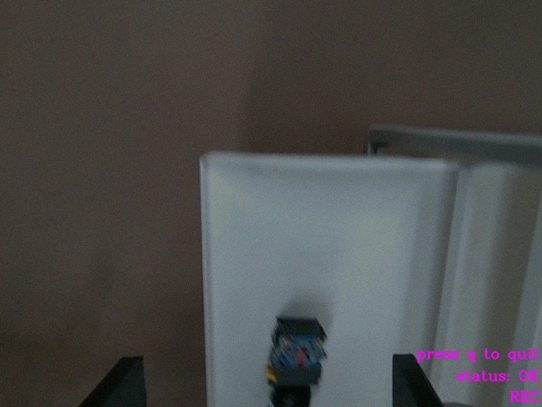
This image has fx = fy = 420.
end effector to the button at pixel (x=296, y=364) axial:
11.9cm.
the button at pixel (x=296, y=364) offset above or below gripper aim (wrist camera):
Down by 6.1cm.
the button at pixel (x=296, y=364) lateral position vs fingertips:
Right by 1.2cm.
